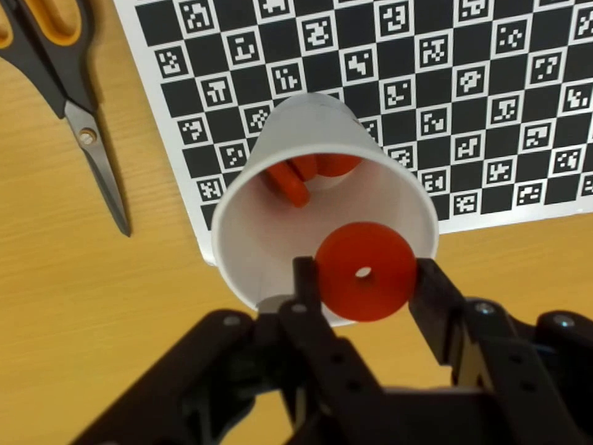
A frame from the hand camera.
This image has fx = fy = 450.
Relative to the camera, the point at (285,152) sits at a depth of 15.7 cm.
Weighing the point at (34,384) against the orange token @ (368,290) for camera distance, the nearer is the orange token @ (368,290).
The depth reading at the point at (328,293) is 16.5 cm.
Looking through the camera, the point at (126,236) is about 32.4 cm away.
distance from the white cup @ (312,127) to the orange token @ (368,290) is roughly 6.9 cm
